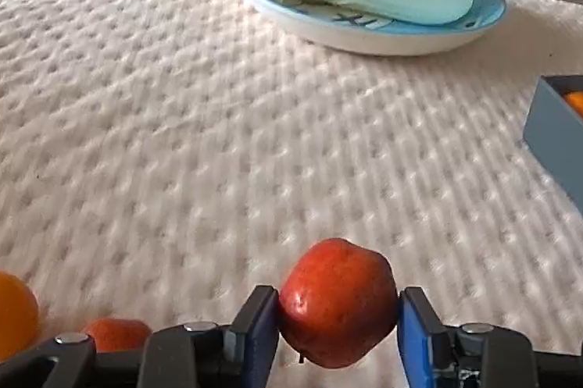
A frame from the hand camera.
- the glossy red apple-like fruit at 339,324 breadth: 3.2 centimetres
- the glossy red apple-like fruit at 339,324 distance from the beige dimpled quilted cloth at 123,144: 18.2 centimetres
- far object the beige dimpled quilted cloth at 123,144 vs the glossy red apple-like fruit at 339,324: the beige dimpled quilted cloth
